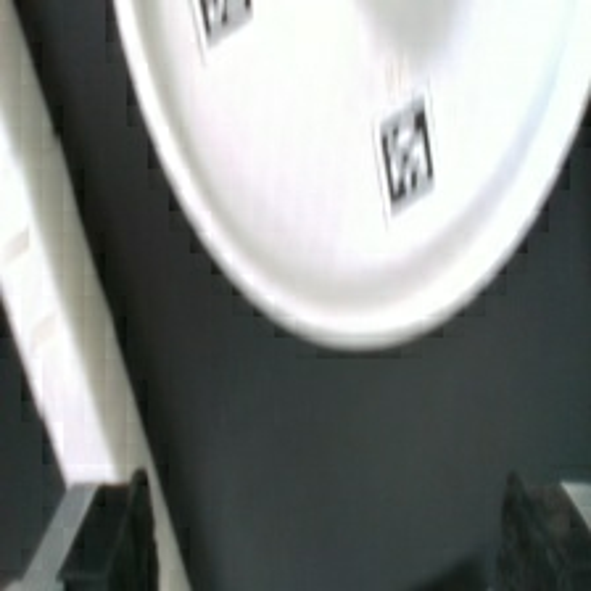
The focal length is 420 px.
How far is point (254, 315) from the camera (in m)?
0.19
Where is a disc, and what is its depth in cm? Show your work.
Pixel: (360, 170)
Opposite edges: (170, 174), (555, 174)
Size in the image = 555 - 170 = 385 px
Physical size ≈ 16.0 cm
Distance from the camera = focal length * physical size / size in the image = 420 * 16.0 / 385 = 17.5 cm
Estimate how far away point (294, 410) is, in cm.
20.3
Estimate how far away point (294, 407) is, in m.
0.20
